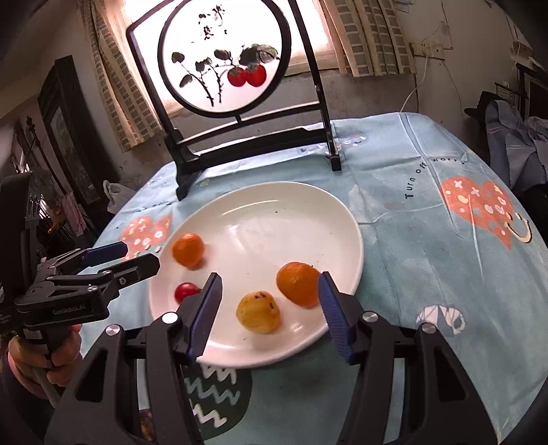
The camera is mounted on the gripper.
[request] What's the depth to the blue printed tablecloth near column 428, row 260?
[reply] Roughly 17 centimetres.
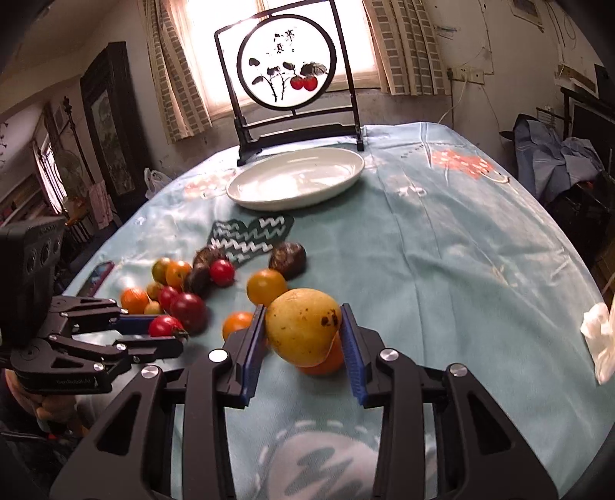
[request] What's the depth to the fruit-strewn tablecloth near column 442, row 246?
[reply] Roughly 22 centimetres.
